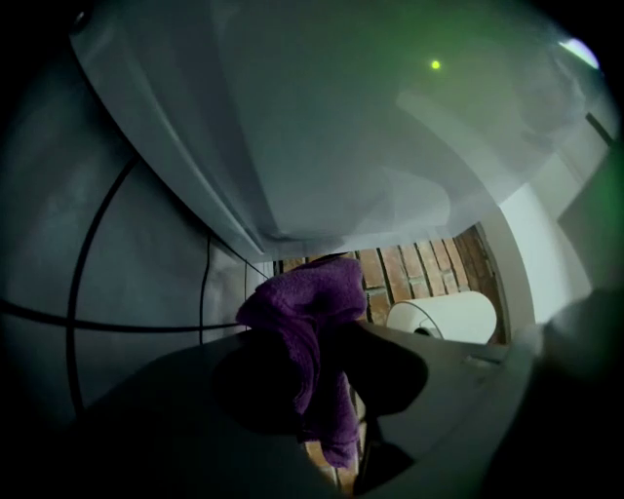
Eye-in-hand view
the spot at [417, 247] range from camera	36 centimeters.
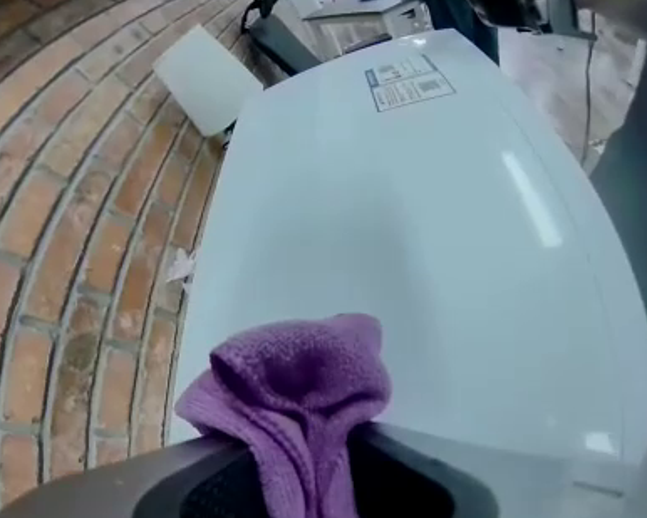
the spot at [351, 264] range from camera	15 centimeters.
